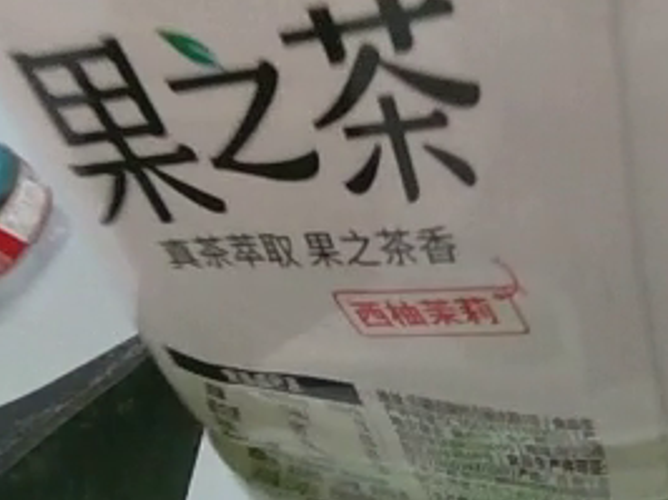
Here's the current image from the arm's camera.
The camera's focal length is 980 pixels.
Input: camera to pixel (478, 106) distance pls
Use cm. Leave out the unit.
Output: 7.5
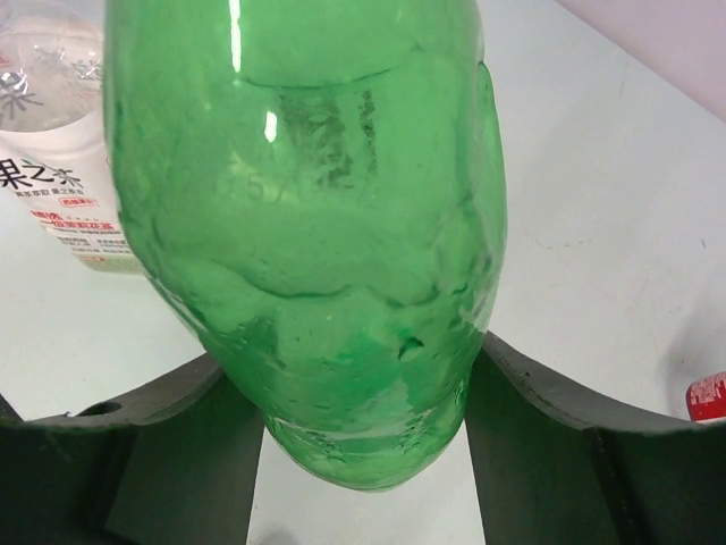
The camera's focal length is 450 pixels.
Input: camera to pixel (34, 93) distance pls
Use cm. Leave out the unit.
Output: 19.5
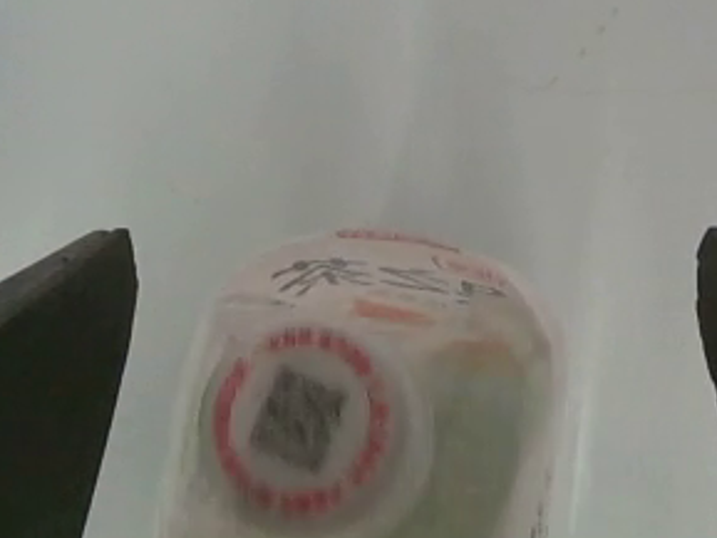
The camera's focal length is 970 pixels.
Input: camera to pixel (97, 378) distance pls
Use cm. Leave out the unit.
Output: 13.9
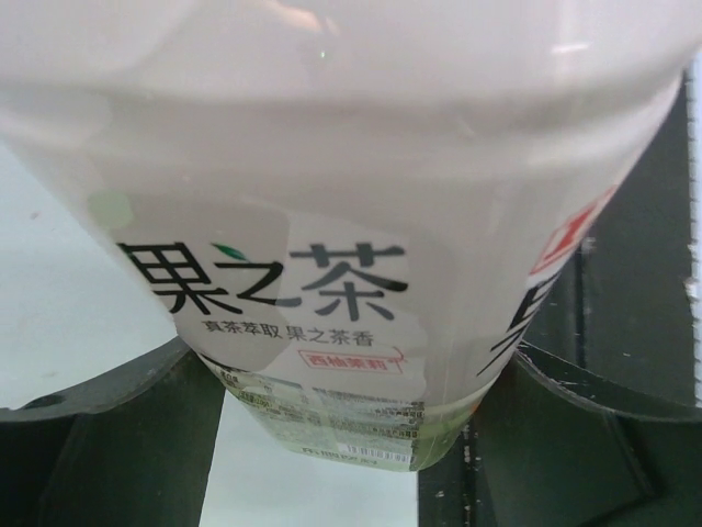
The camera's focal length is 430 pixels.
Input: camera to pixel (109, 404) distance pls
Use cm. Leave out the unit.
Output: 7.3
